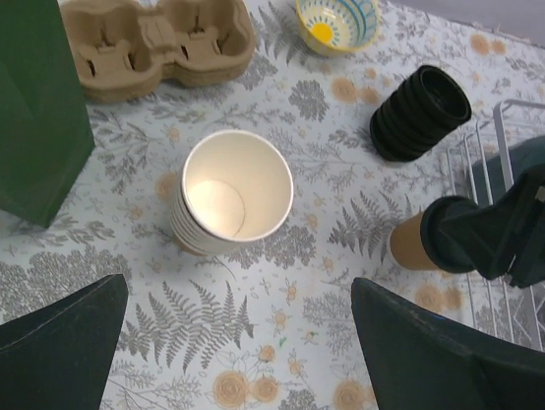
To place the green paper bag at (8, 118) at the cardboard cup carrier at (160, 44), the robot would have to move it horizontally to the right in the image.
toward the green paper bag at (8, 118), the camera-relative depth direction for the cardboard cup carrier at (160, 44): closer
Considering only the image's vertical axis, the way the cardboard cup carrier at (160, 44) lies from the green paper bag at (8, 118) is up.
